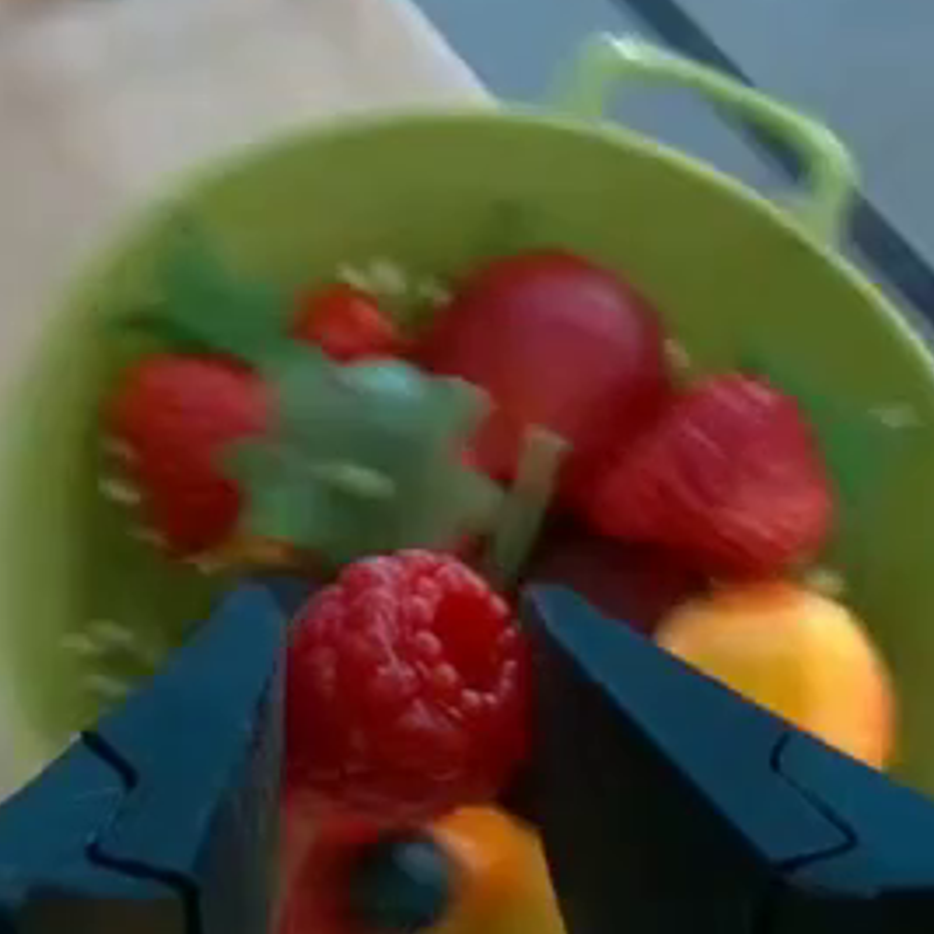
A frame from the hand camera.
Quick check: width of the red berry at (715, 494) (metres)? 0.029
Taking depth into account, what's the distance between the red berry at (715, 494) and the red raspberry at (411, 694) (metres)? 0.089
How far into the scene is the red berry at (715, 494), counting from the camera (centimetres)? 16.8
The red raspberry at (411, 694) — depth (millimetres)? 96
